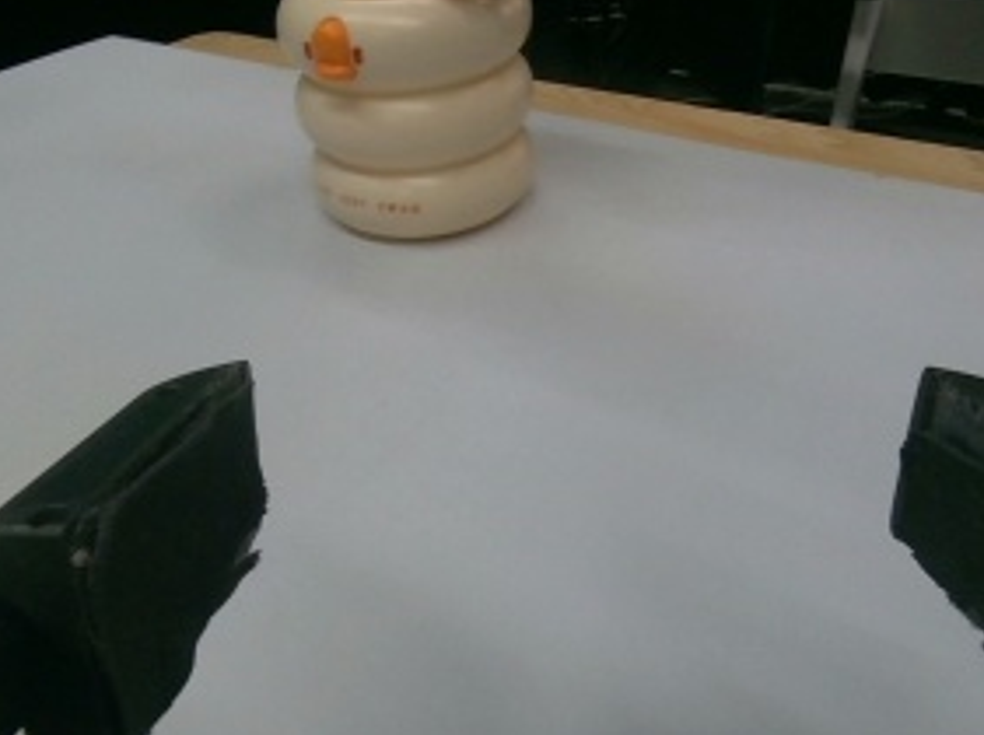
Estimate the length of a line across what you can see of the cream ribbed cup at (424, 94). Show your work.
True size ~ 9.2 cm
Edge pixels: (299, 94), (527, 94)
Size in the image = 527 - 299 = 228 px
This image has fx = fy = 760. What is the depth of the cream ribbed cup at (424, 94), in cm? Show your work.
Distance from the camera = focal length * true size / size in the image = 760 * 9.2 / 228 = 30.7 cm
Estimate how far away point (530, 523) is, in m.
0.211
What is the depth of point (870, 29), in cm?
148.1
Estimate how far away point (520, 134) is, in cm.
32.9
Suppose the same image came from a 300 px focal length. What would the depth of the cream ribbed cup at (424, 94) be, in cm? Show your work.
Distance from the camera = focal length * true size / size in the image = 300 * 9.2 / 228 = 12.1 cm
